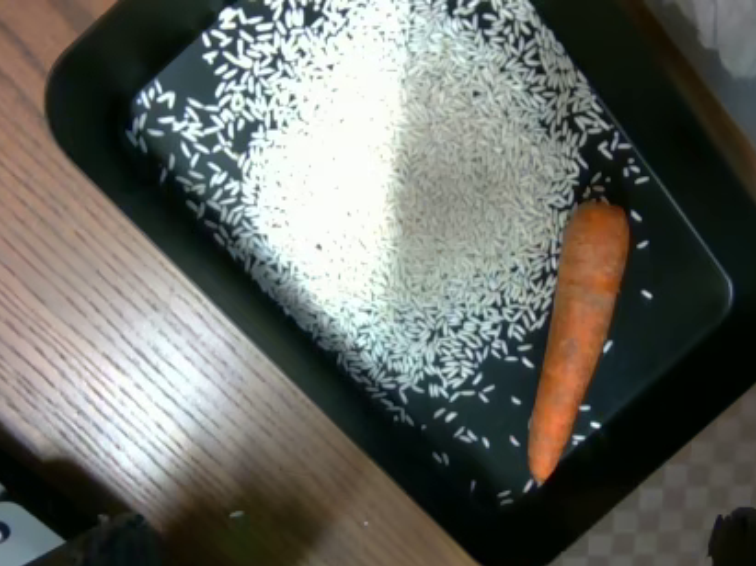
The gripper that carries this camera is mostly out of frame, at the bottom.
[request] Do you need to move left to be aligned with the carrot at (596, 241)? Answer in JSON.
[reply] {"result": false}
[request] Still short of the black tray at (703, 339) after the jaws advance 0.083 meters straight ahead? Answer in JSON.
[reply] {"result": true}
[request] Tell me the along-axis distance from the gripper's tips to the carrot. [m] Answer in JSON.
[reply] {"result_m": 0.170}
